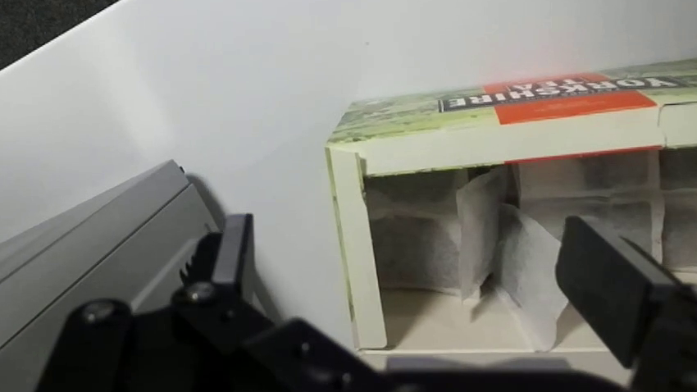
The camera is 40.9 cm above the tabletop.
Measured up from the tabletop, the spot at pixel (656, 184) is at 5.9 cm.
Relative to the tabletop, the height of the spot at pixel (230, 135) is 0.0 cm.
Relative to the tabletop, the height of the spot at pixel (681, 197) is 5.6 cm.
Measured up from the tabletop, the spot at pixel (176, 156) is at 0.0 cm.
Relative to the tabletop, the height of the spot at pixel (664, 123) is 12.1 cm.
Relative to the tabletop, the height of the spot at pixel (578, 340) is 10.7 cm.
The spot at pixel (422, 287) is 4.8 cm above the tabletop.
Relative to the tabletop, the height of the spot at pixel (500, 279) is 4.0 cm.
